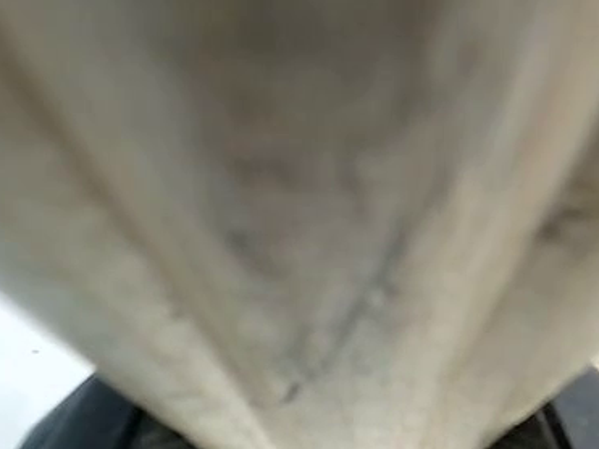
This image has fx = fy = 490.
Operator: Guess how far the spot at column 522, row 178 is from the lens. Measure in cm. A rough figure will do. Digits only.
Robot: 4
Operator: Work out how far the spot at column 207, row 88 is from the camera's viewpoint. Measure in cm. A rough figure will do. Digits only.
Robot: 4
Operator: What's the depth of the spot at column 7, row 63 in this frame? Measure in cm. A rough figure will do. Digits only.
Robot: 4
Operator: How far from the camera would you say the spot at column 331, row 113 is? Measure in cm. A rough figure will do. Digits only.
Robot: 4
